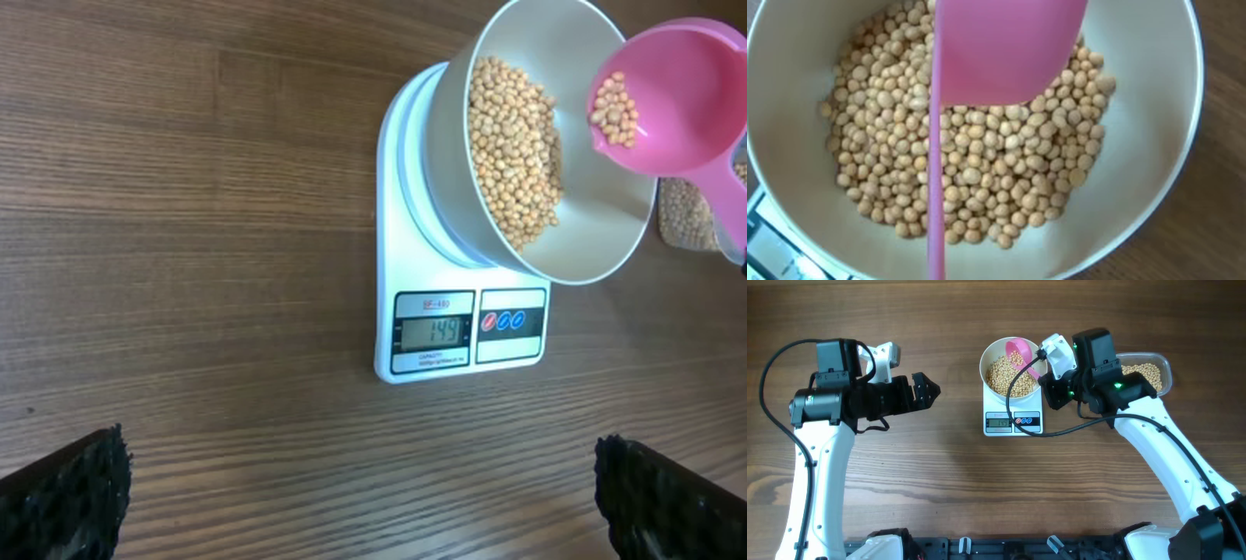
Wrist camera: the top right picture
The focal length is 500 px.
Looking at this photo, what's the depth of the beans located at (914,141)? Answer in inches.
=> About 8.6 in.
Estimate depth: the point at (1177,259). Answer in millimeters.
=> About 258 mm.
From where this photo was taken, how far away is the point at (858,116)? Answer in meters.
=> About 0.223 m.
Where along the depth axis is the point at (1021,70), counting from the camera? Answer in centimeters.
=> About 11.2 cm.
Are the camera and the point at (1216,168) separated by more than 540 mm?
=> No.
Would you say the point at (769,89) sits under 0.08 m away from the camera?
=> No.
